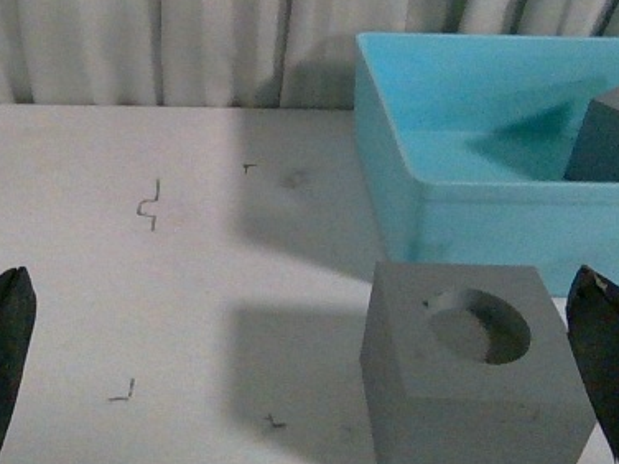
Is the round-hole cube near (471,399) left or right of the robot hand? right
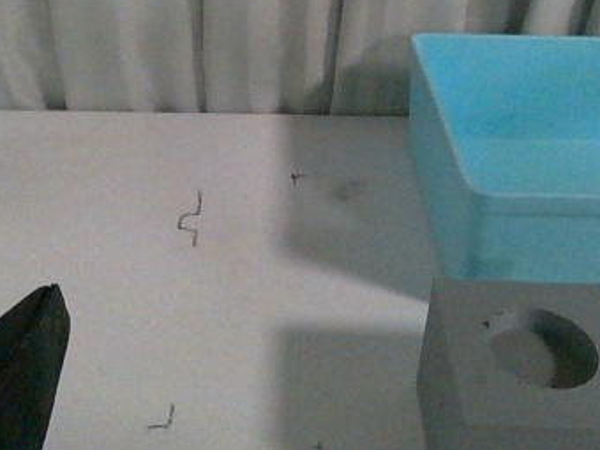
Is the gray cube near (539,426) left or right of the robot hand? right
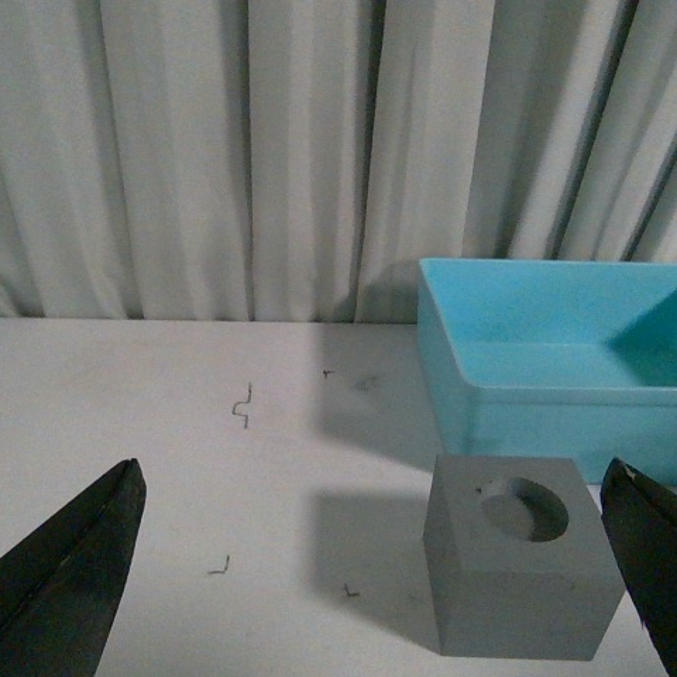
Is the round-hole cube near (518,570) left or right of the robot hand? right
